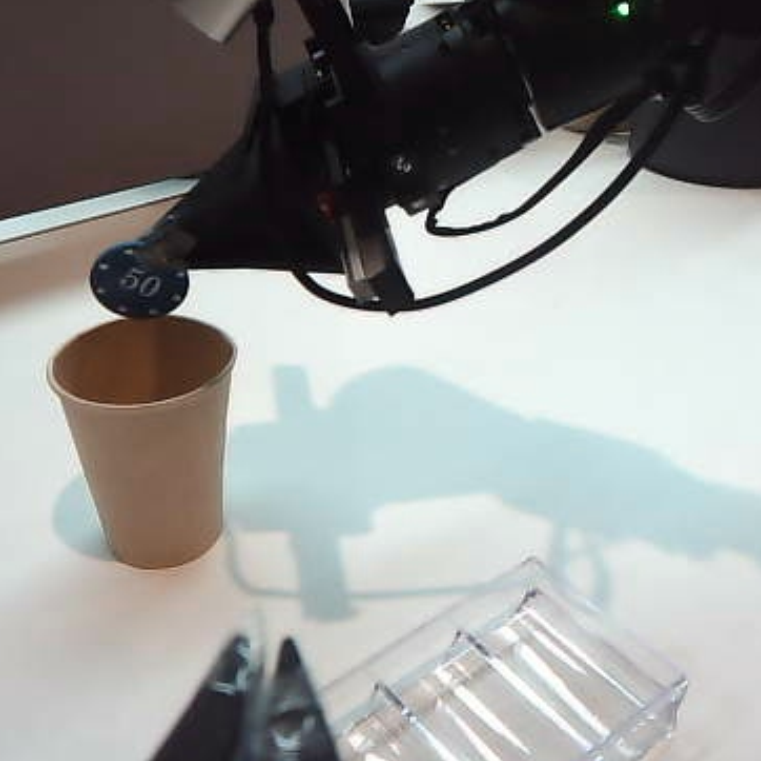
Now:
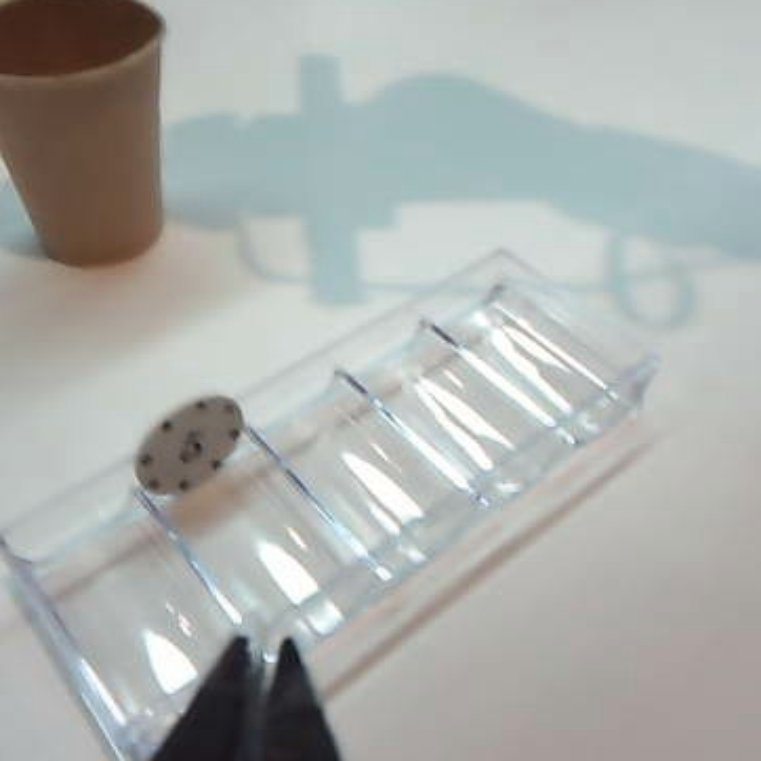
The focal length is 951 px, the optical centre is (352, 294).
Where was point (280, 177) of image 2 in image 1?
[324, 474]
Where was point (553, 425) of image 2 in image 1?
[590, 749]
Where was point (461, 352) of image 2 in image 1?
[494, 664]
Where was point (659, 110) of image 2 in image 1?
[674, 409]
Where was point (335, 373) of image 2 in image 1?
[375, 685]
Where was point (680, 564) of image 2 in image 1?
out of view
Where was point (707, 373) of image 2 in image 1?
[737, 691]
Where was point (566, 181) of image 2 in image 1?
[591, 482]
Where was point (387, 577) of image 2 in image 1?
out of view
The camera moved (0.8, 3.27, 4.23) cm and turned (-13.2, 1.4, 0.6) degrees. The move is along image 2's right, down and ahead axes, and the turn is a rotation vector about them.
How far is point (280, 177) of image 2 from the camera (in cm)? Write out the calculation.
Match in image 1: (324, 474)
Lens distortion: small
Corrected for the turn = (324, 474) rotated by (13.2, -1.4, -0.6) degrees = (302, 253)
Shift in y = 253 − 177 = 76 px
Pixels from centre = 253 − 294 = -41 px
Depth = (focal length × move down − pixels from centre × move ahead) ÷ shift = (951 × 3.27 − (-41) × 4.23) ÷ 76 = (3109.77 − (-173.43)) ÷ 76 = 3283.2 ÷ 76 = 43.2 cm
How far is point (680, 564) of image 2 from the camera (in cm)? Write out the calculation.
Match in image 1: out of view, so can't triangulate
Depth by eye ≈ 29.0 cm
